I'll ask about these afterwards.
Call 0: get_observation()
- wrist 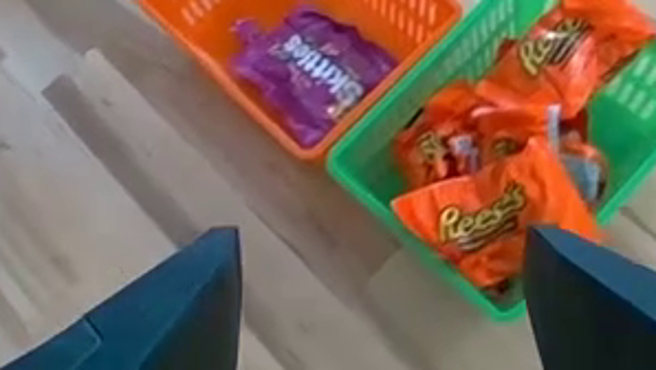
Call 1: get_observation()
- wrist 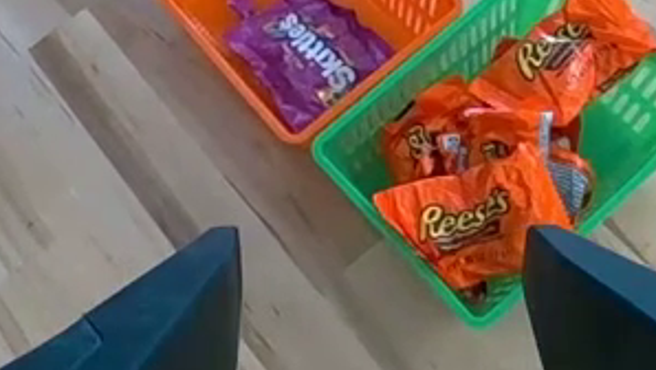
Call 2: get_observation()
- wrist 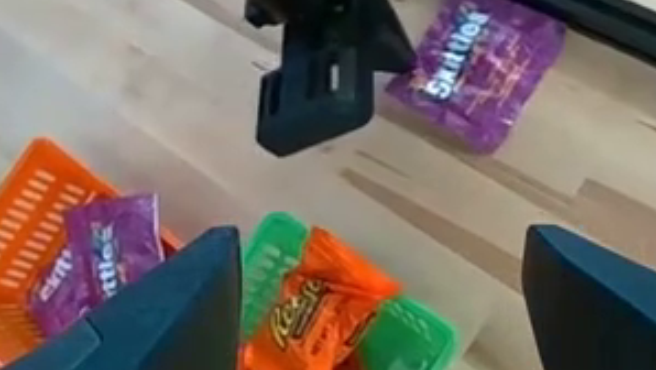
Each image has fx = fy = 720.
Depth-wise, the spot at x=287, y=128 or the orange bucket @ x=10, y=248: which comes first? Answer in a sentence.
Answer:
From the camera's viewpoint, the closer of the spot at x=287, y=128 and the orange bucket @ x=10, y=248 is the spot at x=287, y=128.
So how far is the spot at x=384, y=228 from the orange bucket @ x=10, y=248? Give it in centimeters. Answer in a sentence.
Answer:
The real-world distance between the spot at x=384, y=228 and the orange bucket @ x=10, y=248 is approximately 22.9 centimeters.
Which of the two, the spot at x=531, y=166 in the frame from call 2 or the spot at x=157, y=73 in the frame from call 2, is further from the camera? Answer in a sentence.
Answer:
In terms of distance to the camera, between the spot at x=531, y=166 in the frame from call 2 and the spot at x=157, y=73 in the frame from call 2 the larger belongs to the spot at x=157, y=73 in the frame from call 2.
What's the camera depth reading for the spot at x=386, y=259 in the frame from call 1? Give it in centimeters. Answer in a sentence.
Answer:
The spot at x=386, y=259 in the frame from call 1 has a depth from the camera of 37.2 centimeters.
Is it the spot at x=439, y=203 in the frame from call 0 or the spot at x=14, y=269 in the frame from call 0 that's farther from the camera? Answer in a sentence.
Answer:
Of the spot at x=439, y=203 in the frame from call 0 and the spot at x=14, y=269 in the frame from call 0, the one farther from the camera is the spot at x=14, y=269 in the frame from call 0.
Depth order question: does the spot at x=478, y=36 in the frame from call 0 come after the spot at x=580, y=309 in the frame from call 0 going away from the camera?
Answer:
yes
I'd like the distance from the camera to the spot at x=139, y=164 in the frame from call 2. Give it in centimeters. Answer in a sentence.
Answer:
Along the camera's viewing axis, the spot at x=139, y=164 in the frame from call 2 is 46.3 centimeters out.
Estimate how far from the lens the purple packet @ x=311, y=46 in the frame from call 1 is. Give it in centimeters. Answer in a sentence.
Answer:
The camera's distance to the purple packet @ x=311, y=46 in the frame from call 1 comes out to 38.7 centimeters.
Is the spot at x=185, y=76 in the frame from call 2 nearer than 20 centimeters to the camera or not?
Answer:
no
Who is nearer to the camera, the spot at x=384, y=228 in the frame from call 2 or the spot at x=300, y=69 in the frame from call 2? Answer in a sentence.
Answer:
Between the spot at x=384, y=228 in the frame from call 2 and the spot at x=300, y=69 in the frame from call 2, the lens is nearest to the spot at x=300, y=69 in the frame from call 2.
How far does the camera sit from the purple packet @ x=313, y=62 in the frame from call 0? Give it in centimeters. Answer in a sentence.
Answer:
The camera is separated from the purple packet @ x=313, y=62 in the frame from call 0 by 39.7 centimeters.
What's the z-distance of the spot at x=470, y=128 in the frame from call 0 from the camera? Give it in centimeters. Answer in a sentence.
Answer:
The camera's distance to the spot at x=470, y=128 in the frame from call 0 comes out to 34.8 centimeters.
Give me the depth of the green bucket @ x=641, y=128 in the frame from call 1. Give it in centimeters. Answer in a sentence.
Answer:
The green bucket @ x=641, y=128 in the frame from call 1 appears at a camera distance of 36.3 centimeters.
